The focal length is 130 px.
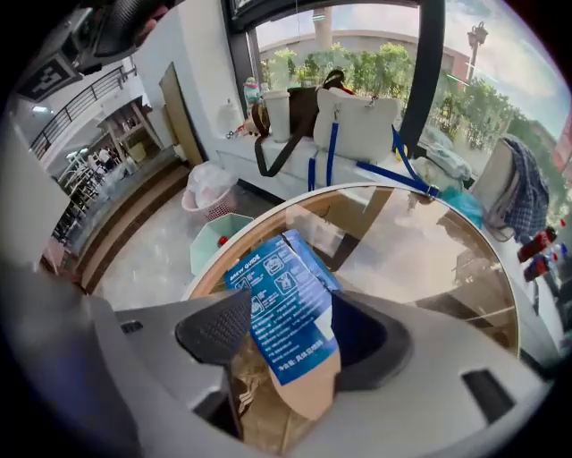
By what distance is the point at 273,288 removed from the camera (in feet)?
0.372

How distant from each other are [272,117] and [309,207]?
0.428 metres

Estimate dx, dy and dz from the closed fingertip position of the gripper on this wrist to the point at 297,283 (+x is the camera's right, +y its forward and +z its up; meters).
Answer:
(0.013, 0.009, 0.001)

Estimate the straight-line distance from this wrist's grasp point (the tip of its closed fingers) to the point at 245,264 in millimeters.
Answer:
46

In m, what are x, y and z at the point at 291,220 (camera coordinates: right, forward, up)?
(0.002, 0.181, 0.006)

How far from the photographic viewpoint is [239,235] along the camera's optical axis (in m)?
0.162

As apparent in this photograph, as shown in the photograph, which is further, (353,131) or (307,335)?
(353,131)

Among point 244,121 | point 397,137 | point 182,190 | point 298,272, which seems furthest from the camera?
point 182,190

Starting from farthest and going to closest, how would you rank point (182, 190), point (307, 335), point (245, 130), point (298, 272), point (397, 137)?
point (182, 190) > point (245, 130) > point (397, 137) > point (298, 272) > point (307, 335)

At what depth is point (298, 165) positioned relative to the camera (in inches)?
17.57

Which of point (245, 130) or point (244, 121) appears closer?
point (245, 130)

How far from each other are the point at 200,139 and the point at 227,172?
671 mm

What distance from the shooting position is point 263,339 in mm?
91

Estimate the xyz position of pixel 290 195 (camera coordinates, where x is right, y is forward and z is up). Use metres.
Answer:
(-0.002, 0.618, 0.138)

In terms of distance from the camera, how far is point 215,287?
0.435ft

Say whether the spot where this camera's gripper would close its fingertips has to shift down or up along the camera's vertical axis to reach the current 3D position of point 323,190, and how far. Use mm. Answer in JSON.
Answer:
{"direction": "up", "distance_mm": 107}

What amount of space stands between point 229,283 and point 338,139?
0.412 meters

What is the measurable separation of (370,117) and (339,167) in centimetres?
15.5

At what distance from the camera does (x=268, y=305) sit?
0.106 metres

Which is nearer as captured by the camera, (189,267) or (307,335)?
(307,335)

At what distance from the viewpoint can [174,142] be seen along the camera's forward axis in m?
1.093

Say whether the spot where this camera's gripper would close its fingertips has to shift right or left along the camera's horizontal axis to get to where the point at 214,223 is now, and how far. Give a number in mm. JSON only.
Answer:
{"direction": "left", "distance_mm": 244}

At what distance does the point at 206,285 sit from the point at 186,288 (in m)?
0.636

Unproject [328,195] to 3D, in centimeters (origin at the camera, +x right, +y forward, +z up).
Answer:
(5.8, 19.7, 4.5)

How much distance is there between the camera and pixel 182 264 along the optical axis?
0.610 m

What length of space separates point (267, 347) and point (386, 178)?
372 millimetres

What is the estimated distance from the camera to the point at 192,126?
0.744m
